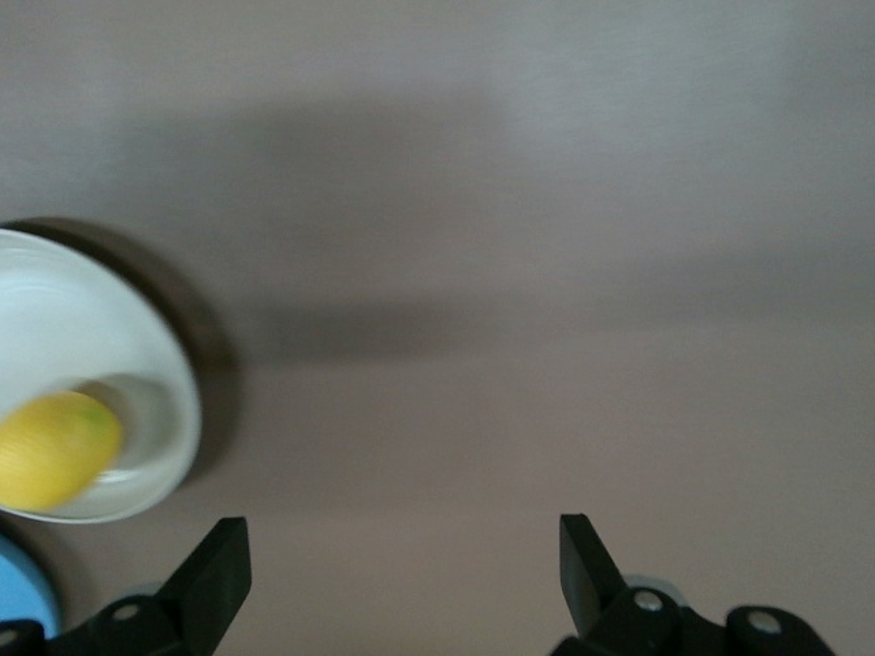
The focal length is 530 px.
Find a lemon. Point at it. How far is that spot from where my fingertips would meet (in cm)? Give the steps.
Where the fingertips would meet: pixel (406, 522), depth: about 16.4 cm
Lemon: pixel (55, 448), depth: about 28.9 cm
Forward = object depth - fingertip depth = 28.9 - 16.4 = 12.5 cm
Right of the fingertips: about -20.2 cm
Down from the fingertips: about 0.6 cm
Distance = sqrt(forward^2 + right^2 + down^2) = sqrt(12.5^2 + (-20.2)^2 + 0.6^2) = 23.8 cm
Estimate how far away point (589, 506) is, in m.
0.359
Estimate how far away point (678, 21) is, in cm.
25.2
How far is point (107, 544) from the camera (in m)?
0.393
